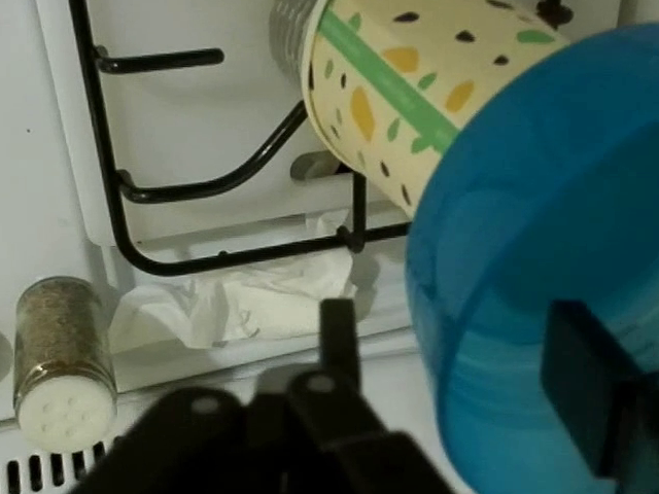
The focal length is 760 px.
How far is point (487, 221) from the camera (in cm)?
14.2
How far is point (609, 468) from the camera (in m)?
0.136
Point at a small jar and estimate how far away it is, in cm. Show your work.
Location: (62, 352)
Edge pixels: (14, 364), (111, 364)
Size in the image = 111 − 14 = 97 px
Real size ≈ 4.1 cm
Depth = focal length × real size ÷ size in the image = 760 × 4.1 ÷ 97 = 32.1 cm
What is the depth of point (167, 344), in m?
0.424
